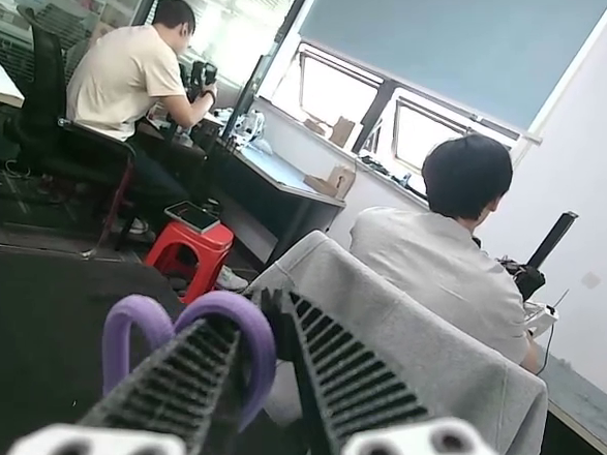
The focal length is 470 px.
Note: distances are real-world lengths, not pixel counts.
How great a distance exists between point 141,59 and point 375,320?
5.231 feet

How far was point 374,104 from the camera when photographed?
274.2 cm

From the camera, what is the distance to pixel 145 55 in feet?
6.18

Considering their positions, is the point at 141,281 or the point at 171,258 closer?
the point at 141,281

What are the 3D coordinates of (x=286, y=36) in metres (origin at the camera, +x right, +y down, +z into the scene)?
(-0.114, -1.318, 3.206)

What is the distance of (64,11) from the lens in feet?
8.12

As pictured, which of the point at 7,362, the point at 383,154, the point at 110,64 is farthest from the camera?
the point at 383,154

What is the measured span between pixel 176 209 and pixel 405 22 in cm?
168.8

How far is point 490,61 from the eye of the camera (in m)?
2.29

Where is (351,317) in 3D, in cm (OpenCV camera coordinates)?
(7.9, 15.1, 78.3)

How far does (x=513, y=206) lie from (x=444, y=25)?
1067 mm

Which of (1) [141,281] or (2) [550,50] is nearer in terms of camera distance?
(1) [141,281]

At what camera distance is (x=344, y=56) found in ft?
9.50

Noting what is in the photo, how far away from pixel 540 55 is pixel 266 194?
1.60 m

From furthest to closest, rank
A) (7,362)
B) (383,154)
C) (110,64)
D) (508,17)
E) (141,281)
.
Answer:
(383,154)
(508,17)
(110,64)
(141,281)
(7,362)

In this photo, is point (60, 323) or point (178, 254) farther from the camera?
point (178, 254)

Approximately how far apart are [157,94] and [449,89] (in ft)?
4.79

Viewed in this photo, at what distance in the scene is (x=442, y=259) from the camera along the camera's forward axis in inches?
37.94

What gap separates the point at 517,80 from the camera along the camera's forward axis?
2203mm

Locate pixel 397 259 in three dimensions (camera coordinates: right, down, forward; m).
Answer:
(0.195, 0.065, 0.973)

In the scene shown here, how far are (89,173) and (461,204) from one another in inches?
64.31

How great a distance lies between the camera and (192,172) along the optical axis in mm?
2555

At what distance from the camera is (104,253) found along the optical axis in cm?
217.3
